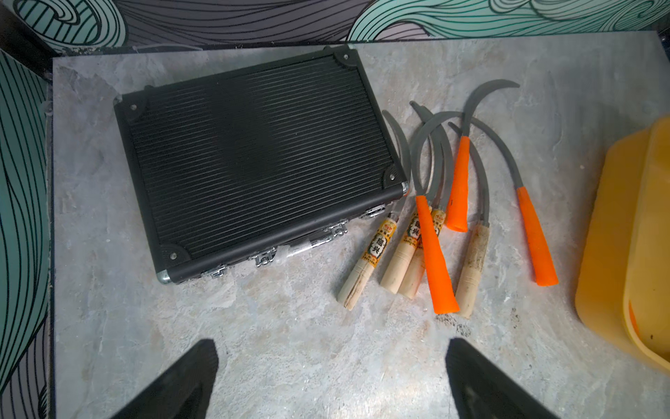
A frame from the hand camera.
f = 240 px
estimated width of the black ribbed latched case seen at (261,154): 20.3 centimetres.
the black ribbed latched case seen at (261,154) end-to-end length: 29.1 centimetres.
